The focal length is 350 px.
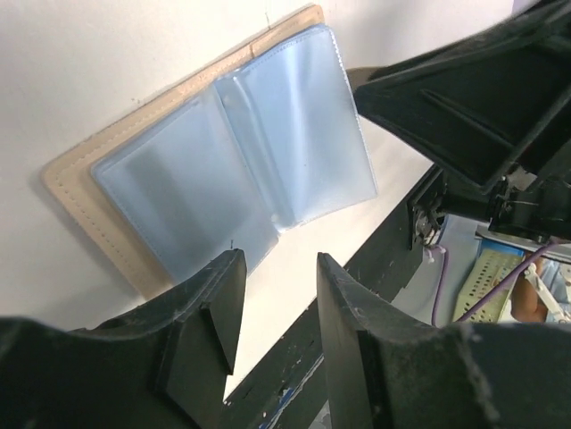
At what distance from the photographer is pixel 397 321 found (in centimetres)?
7.5

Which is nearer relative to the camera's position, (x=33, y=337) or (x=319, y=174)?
(x=33, y=337)

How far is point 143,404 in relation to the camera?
0.188ft

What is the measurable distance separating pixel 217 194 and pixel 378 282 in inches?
9.84

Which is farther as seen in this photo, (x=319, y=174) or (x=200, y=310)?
(x=319, y=174)

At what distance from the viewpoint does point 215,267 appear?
0.384ft

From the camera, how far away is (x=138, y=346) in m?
0.05

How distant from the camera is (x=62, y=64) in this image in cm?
10.6

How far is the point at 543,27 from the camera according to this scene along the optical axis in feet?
0.42

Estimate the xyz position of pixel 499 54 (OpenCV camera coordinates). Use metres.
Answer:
(0.088, -0.068, 0.144)

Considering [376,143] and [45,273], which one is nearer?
[45,273]

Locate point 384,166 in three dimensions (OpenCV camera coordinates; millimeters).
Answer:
(84, -45, 307)

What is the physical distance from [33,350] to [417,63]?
0.684 ft

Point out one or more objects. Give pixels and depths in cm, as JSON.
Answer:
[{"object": "card holder", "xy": [234, 171], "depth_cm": 16.4}]

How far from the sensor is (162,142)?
0.435 feet

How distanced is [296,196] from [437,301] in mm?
439

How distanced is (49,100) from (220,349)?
0.302ft

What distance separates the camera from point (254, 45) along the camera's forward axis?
160 mm
